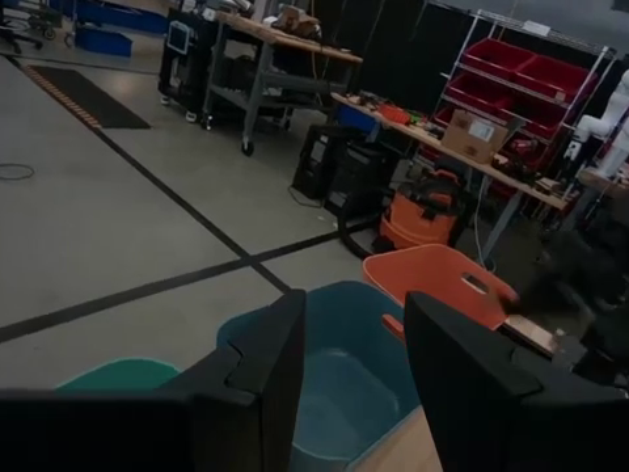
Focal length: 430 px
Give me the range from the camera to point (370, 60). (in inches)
177.7 in
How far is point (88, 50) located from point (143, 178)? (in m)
3.202 m
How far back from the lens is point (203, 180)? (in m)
3.032 m
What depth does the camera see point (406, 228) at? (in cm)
280.8 cm
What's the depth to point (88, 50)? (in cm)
495.6 cm
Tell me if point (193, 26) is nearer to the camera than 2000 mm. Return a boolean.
False
